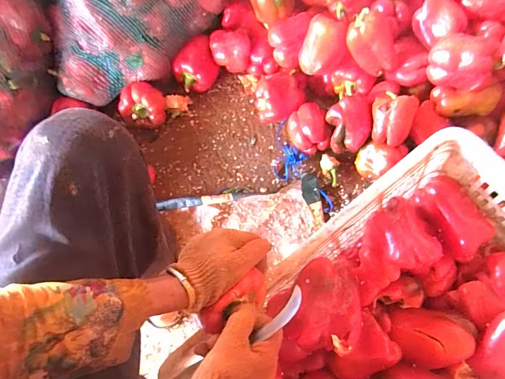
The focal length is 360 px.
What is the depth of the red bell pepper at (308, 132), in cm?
79.1
